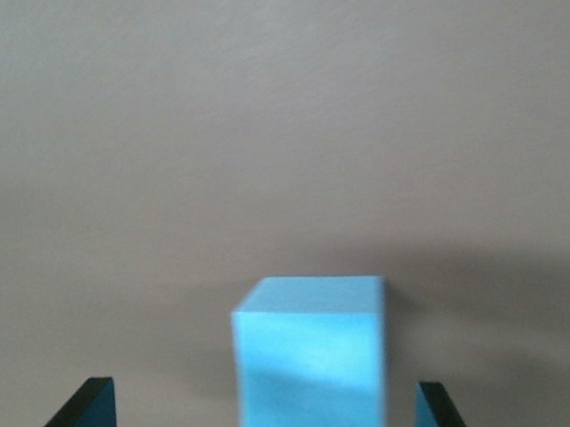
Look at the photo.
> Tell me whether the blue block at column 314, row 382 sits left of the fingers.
no
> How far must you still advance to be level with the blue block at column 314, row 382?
around 1.5 in
